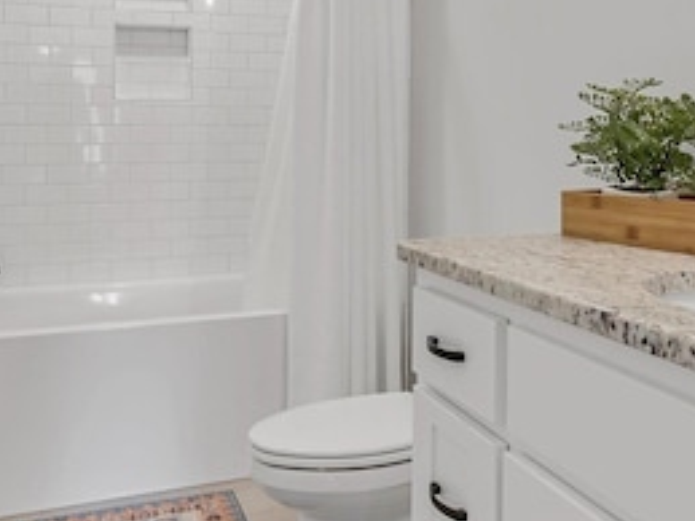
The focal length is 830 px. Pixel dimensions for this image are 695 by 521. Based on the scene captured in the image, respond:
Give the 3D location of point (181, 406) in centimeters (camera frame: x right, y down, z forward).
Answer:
(-52, 46, 272)

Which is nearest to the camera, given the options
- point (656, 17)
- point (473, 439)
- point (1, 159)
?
point (473, 439)

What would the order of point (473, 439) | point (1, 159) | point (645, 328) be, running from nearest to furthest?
point (645, 328), point (473, 439), point (1, 159)

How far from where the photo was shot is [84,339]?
2587mm

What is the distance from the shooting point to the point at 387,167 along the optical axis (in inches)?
107

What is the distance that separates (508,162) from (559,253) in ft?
3.21

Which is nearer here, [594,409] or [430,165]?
[594,409]

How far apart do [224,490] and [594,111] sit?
1648 millimetres

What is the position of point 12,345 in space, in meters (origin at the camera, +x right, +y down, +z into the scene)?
(-0.98, 0.24, 2.52)

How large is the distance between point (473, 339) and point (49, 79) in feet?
8.81

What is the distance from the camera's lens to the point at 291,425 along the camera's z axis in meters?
2.04

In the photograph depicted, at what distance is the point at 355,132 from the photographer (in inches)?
105

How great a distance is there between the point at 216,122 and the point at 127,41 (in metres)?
0.50

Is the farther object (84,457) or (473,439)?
(84,457)

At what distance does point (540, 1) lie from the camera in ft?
6.84

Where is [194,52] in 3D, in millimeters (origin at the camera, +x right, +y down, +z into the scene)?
(-659, -908, 3553)

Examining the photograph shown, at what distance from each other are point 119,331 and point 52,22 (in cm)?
146

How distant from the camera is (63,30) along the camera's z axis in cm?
335

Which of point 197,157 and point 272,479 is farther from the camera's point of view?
point 197,157

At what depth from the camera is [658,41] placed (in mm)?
1688

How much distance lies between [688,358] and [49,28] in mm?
3157

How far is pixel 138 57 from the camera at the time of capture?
3502mm

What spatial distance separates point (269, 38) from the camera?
3635mm
